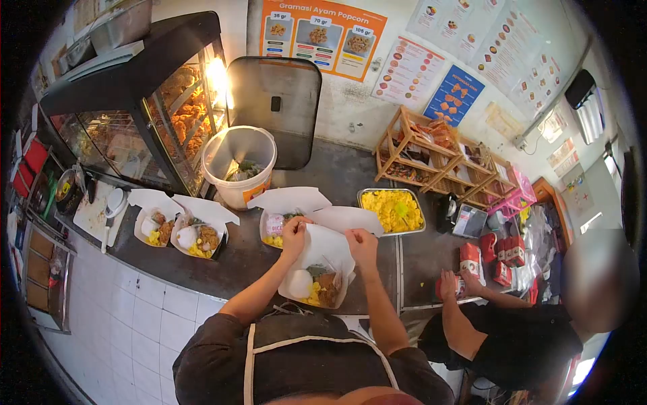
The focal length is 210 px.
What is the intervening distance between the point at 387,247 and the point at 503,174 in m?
0.882

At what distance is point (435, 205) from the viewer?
3.235ft

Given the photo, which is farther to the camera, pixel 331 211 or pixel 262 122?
pixel 262 122

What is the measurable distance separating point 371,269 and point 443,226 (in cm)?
66.6

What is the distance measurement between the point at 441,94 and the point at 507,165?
2.351 feet

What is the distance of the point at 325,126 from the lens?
3.108ft

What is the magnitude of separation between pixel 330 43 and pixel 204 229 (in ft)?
2.612

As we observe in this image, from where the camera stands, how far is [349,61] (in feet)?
2.099

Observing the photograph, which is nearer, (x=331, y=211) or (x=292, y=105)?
(x=331, y=211)

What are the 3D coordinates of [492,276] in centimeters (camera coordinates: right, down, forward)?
(111.0, 50.0, 94.6)

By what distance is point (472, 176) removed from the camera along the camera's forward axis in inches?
37.42

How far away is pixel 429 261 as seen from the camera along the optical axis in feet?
2.698

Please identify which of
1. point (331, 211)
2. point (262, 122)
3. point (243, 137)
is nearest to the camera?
point (331, 211)

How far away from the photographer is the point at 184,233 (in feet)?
2.002

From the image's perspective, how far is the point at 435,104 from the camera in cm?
73.6

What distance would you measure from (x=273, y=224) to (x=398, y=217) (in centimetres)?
50.9

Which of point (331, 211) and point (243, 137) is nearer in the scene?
point (331, 211)

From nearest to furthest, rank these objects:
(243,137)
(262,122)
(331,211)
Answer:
(331,211), (243,137), (262,122)

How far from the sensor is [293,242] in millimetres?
525

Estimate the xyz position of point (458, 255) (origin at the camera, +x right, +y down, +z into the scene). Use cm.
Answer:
(69.2, 28.4, 86.9)

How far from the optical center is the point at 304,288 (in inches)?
22.54

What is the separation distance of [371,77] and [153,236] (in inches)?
40.25

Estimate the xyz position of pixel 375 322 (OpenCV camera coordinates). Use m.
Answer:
(0.129, 0.303, 0.434)
